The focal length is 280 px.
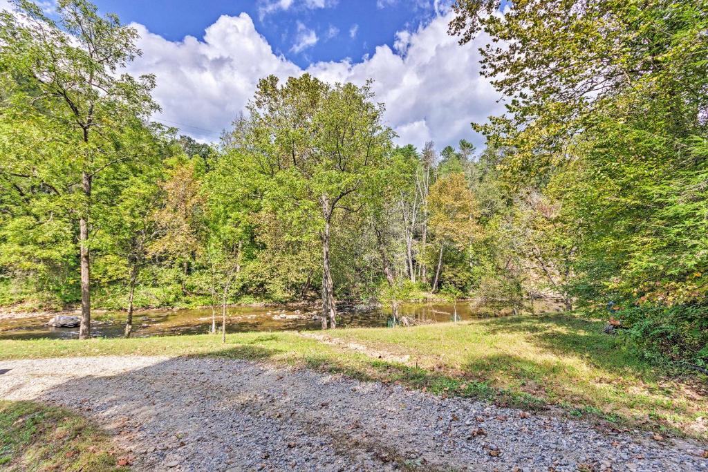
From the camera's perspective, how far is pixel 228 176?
2402 centimetres

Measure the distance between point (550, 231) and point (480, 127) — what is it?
11600 millimetres

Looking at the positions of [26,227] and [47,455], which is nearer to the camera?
[47,455]

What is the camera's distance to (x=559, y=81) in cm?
788

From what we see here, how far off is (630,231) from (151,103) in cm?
2169

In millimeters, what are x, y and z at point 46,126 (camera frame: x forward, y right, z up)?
(13680, -15034, 5344)

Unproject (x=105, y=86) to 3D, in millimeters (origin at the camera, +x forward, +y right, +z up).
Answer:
(14562, -12944, 7777)

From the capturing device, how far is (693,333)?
6.07 metres

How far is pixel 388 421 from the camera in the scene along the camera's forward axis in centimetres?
559

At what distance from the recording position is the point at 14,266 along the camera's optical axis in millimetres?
17844

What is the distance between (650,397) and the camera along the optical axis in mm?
6344

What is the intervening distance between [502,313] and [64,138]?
30.8 m

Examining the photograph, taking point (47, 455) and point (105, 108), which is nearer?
point (47, 455)

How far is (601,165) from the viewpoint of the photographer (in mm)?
7969

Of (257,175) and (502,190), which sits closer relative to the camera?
(502,190)

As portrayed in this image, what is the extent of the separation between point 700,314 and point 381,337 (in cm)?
963

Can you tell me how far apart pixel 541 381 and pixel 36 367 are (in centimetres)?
1626

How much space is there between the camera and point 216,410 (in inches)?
251

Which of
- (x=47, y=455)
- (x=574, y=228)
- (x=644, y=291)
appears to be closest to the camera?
(x=47, y=455)

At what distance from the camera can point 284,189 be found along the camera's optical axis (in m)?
15.9

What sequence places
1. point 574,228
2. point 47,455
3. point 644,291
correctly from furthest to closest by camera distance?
point 574,228 > point 644,291 > point 47,455

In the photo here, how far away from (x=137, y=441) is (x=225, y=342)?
761cm

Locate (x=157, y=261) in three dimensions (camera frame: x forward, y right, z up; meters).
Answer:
(22.41, -15.71, -2.05)
